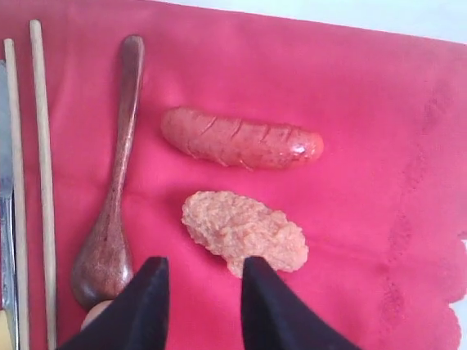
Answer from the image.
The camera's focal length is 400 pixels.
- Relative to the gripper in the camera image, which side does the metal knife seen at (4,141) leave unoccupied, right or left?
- Right
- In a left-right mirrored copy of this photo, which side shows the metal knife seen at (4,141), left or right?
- Right
